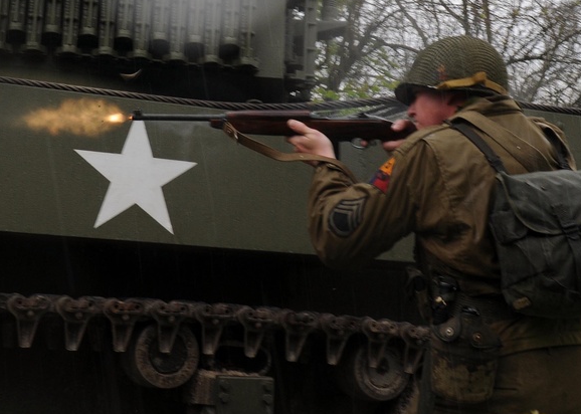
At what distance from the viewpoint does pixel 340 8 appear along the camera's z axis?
1166 centimetres

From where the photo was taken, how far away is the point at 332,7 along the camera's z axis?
6.62 meters

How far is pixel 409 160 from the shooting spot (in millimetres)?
3185

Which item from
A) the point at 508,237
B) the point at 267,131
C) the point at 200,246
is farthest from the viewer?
the point at 200,246

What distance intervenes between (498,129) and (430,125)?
0.98 feet

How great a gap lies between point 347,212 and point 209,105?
1585 millimetres

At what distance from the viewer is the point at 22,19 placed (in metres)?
4.81

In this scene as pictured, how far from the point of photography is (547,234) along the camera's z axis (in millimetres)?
3052

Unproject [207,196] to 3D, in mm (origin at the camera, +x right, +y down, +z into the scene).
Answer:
(-344, -44, 4527)

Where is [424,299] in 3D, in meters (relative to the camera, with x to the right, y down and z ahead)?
(0.41, 0.29, 3.42)

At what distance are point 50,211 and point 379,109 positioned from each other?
161 centimetres

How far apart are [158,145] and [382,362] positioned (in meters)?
1.39

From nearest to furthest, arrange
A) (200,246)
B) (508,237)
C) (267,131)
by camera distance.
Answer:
(508,237)
(267,131)
(200,246)

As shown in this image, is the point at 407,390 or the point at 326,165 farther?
the point at 407,390

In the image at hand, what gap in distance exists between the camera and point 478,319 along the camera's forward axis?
3193 millimetres

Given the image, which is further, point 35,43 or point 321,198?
point 35,43

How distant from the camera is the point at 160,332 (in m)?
4.42

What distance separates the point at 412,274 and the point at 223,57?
201 centimetres

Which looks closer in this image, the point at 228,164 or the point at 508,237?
the point at 508,237

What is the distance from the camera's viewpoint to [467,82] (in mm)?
3386

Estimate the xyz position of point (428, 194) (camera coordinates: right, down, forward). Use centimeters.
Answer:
(40, -4, 317)

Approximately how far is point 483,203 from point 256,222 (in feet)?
5.36

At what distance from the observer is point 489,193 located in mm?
3124
